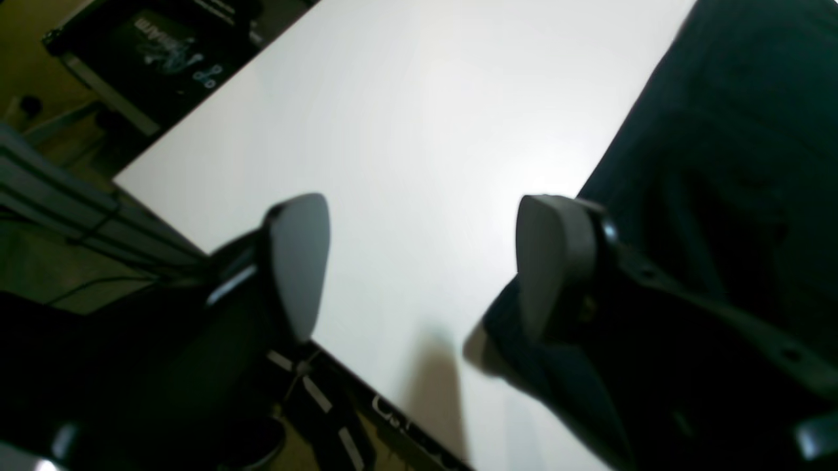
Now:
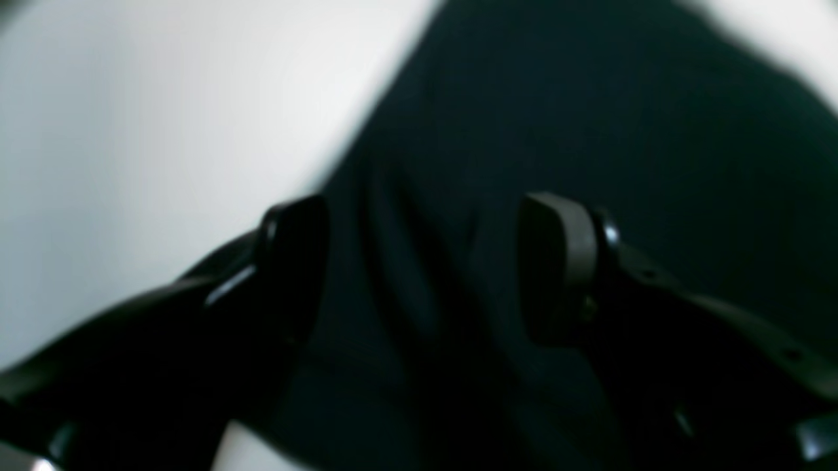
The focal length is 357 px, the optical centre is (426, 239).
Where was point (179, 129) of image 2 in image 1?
[485, 155]
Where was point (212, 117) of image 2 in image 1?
[508, 146]
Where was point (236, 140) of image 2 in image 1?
[529, 163]
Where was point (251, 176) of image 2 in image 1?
[547, 190]
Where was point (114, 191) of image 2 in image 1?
[448, 199]
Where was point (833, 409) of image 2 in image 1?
on the gripper
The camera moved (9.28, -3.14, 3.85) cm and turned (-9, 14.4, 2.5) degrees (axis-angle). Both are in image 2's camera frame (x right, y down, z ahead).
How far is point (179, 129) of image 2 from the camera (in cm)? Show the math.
Same point in image 1: (485, 155)
Lens distortion: small
Without the rotation = (485, 155) rotated by (9, -14.4, -2.5) degrees = (390, 93)
Shift in x = 390 - 179 = 211 px
Pixels from centre = 390 - 426 = -36 px
Depth = (focal length * move right - pixels from centre * move ahead) / shift = (357 * 9.28 - (-36) * 3.85) / 211 = (3312.96 - (-138.6)) / 211 = 3451.56 / 211 = 16.4 cm
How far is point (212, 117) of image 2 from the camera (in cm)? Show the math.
Same point in image 1: (508, 146)
Lens distortion: small
Without the rotation = (508, 146) rotated by (9, -14.4, -2.5) degrees = (413, 84)
Shift in x = 413 - 212 = 201 px
Pixels from centre = 413 - 426 = -13 px
Depth = (focal length * move right - pixels from centre * move ahead) / shift = (357 * 9.28 - (-13) * 3.85) / 201 = (3312.96 - (-50.05)) / 201 = 3363.01 / 201 = 16.7 cm
